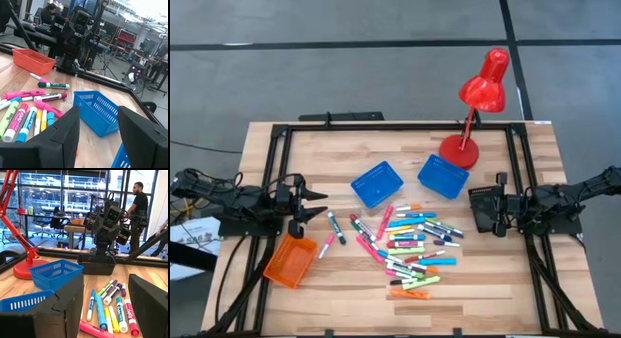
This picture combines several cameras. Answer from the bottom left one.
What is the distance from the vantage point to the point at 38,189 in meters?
3.854

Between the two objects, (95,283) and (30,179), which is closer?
(95,283)

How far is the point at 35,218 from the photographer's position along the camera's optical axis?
3894 millimetres

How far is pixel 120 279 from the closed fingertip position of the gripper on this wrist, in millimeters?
491

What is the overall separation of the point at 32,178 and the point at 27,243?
12.622 ft

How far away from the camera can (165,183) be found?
136.15 inches

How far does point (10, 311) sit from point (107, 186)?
3830 millimetres

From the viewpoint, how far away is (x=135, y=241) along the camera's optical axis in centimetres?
226.2

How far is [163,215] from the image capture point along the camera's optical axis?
3.531 m

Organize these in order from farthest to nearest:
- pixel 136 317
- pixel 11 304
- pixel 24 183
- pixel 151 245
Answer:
pixel 24 183 > pixel 151 245 > pixel 11 304 > pixel 136 317

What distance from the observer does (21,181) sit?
3.843 m

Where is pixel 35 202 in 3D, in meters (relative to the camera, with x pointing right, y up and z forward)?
(-1.194, 1.270, 3.840)

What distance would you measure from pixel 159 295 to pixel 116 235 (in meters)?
0.518

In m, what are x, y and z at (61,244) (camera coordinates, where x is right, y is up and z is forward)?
(-0.384, 0.167, 2.691)

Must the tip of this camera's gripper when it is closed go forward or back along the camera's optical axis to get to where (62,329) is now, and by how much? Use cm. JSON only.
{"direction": "back", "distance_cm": 5.2}

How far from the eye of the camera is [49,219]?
3.884 m

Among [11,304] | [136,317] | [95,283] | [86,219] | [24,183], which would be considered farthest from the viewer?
[24,183]

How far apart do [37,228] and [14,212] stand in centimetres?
69.4

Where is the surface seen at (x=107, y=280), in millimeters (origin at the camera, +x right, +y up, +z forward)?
(88, -100, 567)

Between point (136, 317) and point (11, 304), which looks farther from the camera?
point (11, 304)

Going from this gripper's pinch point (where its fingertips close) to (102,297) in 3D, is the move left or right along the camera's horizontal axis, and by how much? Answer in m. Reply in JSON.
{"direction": "right", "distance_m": 0.036}

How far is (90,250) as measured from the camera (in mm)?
931

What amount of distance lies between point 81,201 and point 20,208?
1543 mm

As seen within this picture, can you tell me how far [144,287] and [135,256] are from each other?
0.686 m

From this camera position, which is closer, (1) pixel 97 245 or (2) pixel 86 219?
(2) pixel 86 219

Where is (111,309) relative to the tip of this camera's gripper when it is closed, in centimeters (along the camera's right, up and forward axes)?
(5.4, -12.2, 27.5)

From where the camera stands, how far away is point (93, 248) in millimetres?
870
